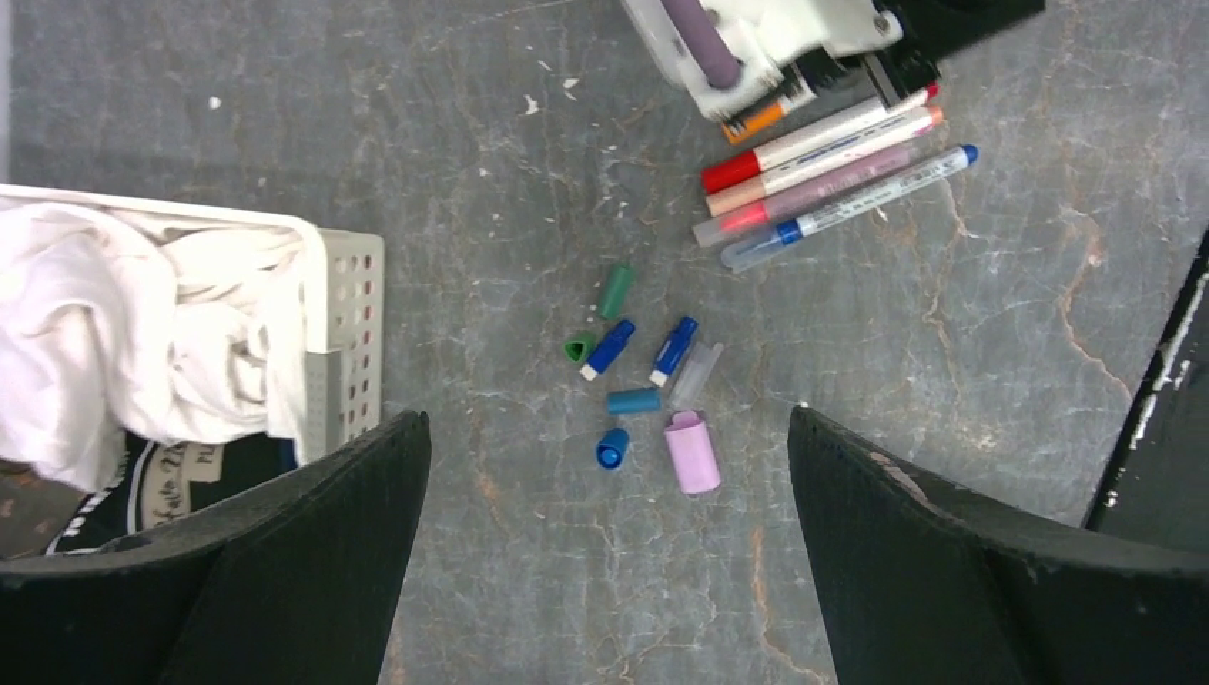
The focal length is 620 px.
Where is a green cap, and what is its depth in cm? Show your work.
Position in the image: (615, 291)
Opposite edges: (604, 317), (625, 264)
Size in the image = sqrt((625 - 604)**2 + (317 - 264)**2) = 57 px
Real size ~ 3.2 cm
Distance from the camera = focal length * real size / size in the image = 620 * 3.2 / 57 = 34.8 cm
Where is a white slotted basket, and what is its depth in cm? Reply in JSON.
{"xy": [341, 281], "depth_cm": 32.5}
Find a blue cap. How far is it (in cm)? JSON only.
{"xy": [615, 443], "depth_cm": 34.6}
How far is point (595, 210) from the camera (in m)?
0.349
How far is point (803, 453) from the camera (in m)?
0.135
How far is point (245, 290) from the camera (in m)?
0.321
